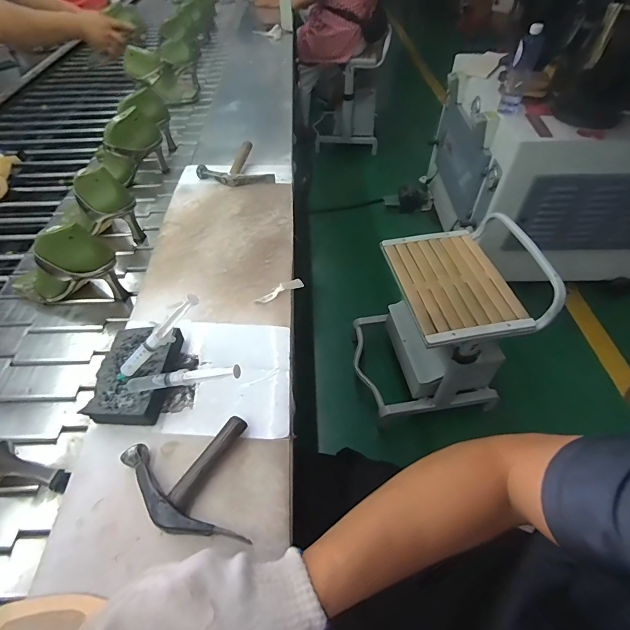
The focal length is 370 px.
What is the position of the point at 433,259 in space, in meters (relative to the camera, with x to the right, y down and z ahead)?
(0.338, -0.159, 1.054)

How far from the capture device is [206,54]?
1721mm

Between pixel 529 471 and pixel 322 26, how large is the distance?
2.375 metres

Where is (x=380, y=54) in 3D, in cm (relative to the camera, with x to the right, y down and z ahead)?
(36.5, -145.4, 206.9)

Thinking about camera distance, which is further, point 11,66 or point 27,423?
point 11,66

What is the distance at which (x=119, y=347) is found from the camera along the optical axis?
1.644 ft

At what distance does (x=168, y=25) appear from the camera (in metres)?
1.454

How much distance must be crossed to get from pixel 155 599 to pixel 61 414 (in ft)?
1.249

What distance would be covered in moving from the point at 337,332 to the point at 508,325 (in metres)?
0.635

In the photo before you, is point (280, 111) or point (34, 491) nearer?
point (34, 491)

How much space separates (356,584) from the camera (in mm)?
290

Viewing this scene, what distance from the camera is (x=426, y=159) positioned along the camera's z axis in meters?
2.278

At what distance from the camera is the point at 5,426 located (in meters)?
0.521

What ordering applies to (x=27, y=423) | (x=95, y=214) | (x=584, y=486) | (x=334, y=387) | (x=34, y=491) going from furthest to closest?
(x=334, y=387) → (x=95, y=214) → (x=27, y=423) → (x=34, y=491) → (x=584, y=486)

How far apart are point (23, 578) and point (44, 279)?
0.440 meters

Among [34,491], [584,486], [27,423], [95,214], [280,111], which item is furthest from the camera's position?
[280,111]

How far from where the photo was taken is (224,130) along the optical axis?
1016 millimetres

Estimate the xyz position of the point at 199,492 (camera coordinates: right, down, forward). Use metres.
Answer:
(-0.127, 0.196, 0.409)

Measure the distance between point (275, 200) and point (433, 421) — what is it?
87.2cm

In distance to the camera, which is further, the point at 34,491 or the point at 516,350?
the point at 516,350

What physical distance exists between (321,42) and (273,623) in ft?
8.035

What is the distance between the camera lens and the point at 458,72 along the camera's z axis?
59.50 inches

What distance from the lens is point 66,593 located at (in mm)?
358
